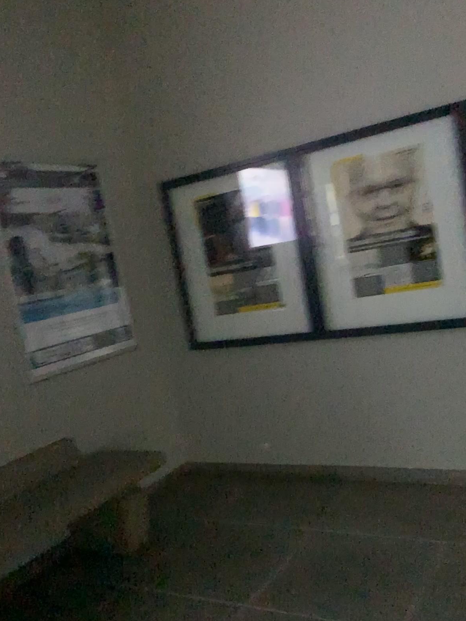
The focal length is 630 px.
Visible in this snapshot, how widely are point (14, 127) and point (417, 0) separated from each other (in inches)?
88.2

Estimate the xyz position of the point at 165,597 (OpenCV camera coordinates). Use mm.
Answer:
(-301, 1279, 2808)

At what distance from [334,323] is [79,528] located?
6.07 ft

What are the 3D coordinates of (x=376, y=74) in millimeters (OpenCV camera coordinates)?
(752, -1239, 3331)

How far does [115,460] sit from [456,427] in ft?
6.18

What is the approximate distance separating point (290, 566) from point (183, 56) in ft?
9.85

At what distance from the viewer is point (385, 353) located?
358cm

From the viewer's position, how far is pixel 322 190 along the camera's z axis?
3.60 m

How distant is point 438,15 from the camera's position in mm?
3127

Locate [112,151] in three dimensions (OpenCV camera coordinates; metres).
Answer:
(-0.78, -1.03, 4.16)

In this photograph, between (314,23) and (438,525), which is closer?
(438,525)

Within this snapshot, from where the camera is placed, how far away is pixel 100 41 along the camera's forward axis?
4.09 metres

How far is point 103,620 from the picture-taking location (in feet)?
8.91

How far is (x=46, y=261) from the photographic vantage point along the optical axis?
364cm

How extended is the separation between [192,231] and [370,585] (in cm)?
240

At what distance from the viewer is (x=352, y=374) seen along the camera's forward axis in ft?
12.2

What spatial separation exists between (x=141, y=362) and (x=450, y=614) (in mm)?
2465

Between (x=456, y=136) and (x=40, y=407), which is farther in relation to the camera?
(x=40, y=407)

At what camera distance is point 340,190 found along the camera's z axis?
3544 millimetres

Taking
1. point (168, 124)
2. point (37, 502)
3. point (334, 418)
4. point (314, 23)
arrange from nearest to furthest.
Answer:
point (37, 502) < point (314, 23) < point (334, 418) < point (168, 124)

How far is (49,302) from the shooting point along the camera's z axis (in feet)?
11.9

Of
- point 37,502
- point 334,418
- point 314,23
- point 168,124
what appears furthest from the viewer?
point 168,124

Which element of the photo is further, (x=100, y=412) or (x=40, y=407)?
(x=100, y=412)
